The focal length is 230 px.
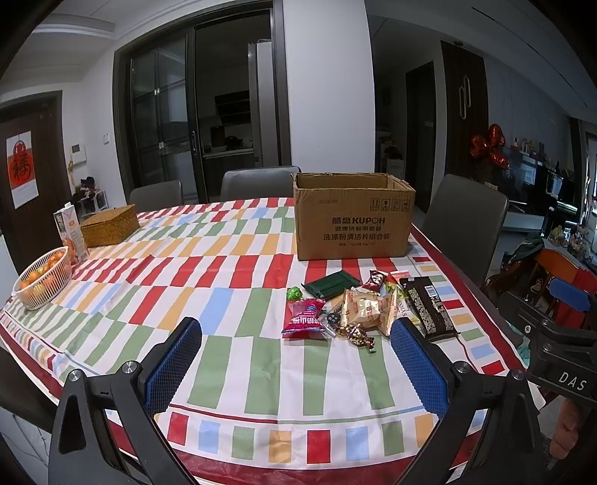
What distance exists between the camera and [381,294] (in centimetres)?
35.2

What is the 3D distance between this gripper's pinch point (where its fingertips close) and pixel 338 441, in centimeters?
15.2

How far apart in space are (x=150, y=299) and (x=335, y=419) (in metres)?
0.366

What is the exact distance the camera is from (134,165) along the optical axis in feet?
5.176

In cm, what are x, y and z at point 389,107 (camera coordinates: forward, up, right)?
(317.3, 256.2, 163.5)

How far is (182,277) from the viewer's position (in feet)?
1.386

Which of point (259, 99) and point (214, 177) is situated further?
point (214, 177)

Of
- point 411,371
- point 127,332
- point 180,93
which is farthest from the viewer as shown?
point 180,93

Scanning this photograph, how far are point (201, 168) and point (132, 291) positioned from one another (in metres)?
1.497

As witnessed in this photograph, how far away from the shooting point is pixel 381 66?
103.47 inches

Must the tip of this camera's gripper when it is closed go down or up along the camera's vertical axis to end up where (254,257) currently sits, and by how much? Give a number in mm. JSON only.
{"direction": "up", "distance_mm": 28}

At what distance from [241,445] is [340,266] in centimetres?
34.8

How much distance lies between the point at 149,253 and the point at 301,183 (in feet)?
1.417

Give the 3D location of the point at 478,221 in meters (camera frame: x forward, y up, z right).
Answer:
(0.620, 0.115, 0.648)

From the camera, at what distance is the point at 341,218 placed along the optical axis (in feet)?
1.330

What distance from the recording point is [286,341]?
0.285m

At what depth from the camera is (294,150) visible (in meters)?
1.444

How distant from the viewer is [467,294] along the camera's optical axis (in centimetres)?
32.4

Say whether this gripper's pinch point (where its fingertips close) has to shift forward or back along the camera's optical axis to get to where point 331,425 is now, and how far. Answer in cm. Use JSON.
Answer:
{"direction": "forward", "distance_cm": 4.8}

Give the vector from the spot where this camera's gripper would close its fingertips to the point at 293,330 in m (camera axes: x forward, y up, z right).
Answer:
(0.148, -0.062, -0.002)

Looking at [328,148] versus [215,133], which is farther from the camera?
[215,133]

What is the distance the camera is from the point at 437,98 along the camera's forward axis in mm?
1824

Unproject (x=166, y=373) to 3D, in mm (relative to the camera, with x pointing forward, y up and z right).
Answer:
(68, -45, -49)

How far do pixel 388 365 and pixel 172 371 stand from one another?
24.6 centimetres

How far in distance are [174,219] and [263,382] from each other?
69.9 cm

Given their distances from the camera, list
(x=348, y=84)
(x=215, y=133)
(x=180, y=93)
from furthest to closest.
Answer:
1. (x=215, y=133)
2. (x=180, y=93)
3. (x=348, y=84)

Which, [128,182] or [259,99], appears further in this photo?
[128,182]
